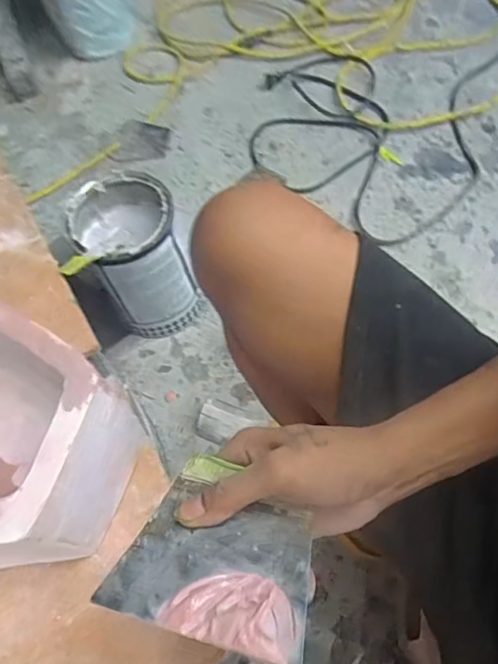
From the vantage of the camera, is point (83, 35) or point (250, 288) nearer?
point (250, 288)

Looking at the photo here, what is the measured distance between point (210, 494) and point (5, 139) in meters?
1.174

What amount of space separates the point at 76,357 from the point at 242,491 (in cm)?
23.8

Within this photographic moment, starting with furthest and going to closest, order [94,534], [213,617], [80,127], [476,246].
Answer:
[80,127]
[476,246]
[94,534]
[213,617]

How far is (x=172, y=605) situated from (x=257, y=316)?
23.3 cm

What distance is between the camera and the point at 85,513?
0.453 metres

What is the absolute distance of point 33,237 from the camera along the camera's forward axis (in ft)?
2.315

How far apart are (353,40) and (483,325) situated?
2.329 ft

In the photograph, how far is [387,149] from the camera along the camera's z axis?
3.524ft

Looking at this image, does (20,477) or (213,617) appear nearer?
(213,617)

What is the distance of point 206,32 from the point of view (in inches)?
49.61

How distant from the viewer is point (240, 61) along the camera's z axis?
1.215 meters

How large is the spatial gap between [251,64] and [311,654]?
1.132m

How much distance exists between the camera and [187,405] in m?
0.858

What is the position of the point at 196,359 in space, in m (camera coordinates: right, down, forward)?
(-0.085, 0.059, 0.903)

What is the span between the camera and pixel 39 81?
1272 millimetres

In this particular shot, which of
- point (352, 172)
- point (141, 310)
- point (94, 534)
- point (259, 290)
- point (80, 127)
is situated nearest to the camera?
point (259, 290)

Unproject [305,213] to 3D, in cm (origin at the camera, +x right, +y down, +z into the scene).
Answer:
(4.7, -8.5, 42.9)

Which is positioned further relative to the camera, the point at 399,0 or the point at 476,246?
the point at 399,0

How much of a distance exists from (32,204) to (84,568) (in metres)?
0.814

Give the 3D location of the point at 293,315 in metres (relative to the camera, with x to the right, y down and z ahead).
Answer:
(0.037, -0.008, 0.414)

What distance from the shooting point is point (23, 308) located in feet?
2.169

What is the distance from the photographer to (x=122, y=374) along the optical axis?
90.9 centimetres
